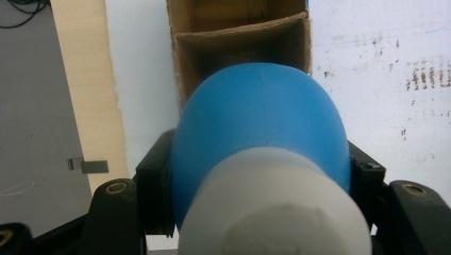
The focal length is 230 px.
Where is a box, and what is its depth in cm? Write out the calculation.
Pixel: (229, 32)
Edges: (172, 54), (310, 40)
Apparent span = sqrt((310 - 172)^2 + (54 - 40)^2) = 139 px
True span ≈ 10.0 cm
Distance from the camera = focal length * true span / apparent span = 230 * 10.0 / 139 = 16.5 cm
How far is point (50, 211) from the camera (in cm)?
108.1
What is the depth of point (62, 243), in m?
0.06
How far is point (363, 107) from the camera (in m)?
0.33
